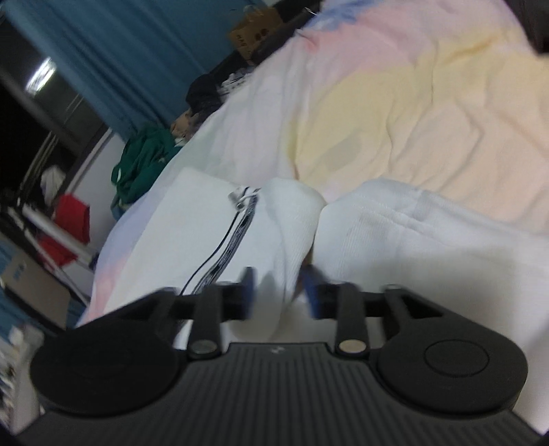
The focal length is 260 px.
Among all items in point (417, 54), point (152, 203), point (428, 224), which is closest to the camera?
point (428, 224)

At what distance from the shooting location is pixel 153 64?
3.986 ft

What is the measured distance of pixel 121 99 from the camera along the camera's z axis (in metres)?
1.16

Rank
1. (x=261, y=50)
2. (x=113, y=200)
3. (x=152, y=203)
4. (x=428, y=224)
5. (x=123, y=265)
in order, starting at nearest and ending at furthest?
(x=428, y=224) < (x=123, y=265) < (x=152, y=203) < (x=261, y=50) < (x=113, y=200)

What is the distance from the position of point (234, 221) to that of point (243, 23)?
4.906ft

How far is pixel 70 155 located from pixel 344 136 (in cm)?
180.8

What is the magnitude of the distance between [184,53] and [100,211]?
1.11 m

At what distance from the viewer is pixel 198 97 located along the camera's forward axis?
1.09m

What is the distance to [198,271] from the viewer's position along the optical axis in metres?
0.25

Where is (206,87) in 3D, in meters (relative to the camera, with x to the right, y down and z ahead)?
(-0.339, -0.590, 1.066)

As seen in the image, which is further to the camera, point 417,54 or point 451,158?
point 417,54

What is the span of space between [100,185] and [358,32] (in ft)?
5.11

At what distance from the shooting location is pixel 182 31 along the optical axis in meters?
1.22

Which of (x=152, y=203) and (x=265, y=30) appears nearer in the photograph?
(x=152, y=203)

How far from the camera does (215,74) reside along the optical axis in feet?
4.52

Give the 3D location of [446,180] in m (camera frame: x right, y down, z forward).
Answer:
(0.120, -0.023, 0.154)

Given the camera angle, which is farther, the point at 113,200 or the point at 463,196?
the point at 113,200

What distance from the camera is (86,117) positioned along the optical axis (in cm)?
122.0

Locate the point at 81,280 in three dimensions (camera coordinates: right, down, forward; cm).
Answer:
(-121.2, 41.4, 117.8)

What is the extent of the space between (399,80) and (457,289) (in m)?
0.24

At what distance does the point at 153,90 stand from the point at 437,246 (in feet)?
5.26

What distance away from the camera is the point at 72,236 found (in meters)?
0.96

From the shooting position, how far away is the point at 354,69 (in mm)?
302
